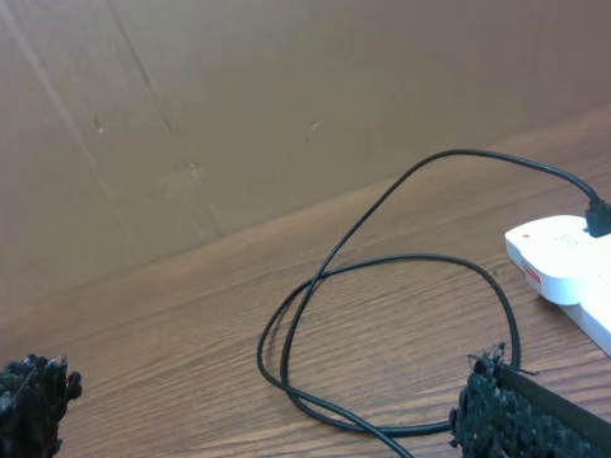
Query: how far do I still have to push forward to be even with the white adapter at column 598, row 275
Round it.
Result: 15 cm.
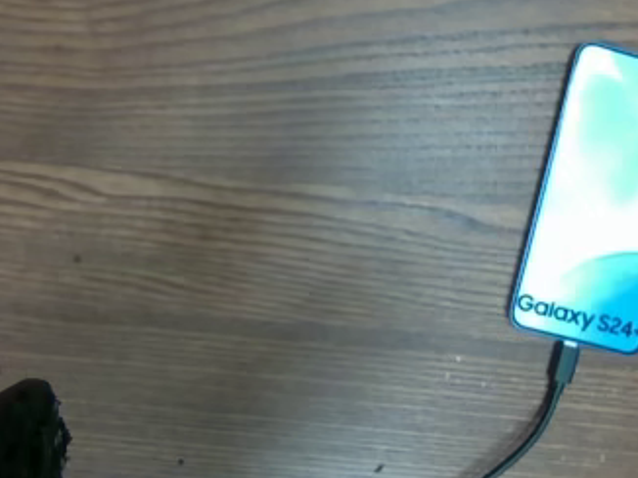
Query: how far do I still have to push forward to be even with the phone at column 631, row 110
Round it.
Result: 25 cm.
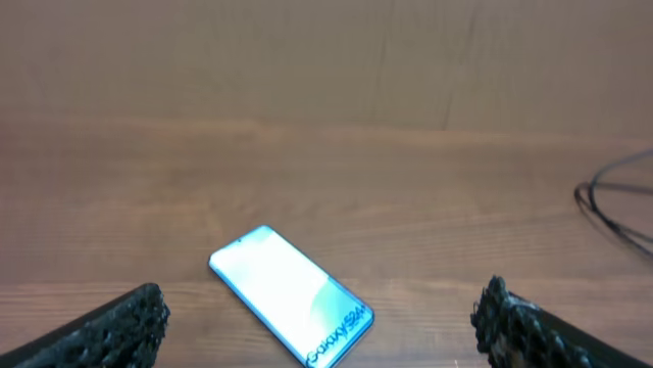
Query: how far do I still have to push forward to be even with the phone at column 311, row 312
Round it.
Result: 14 cm.
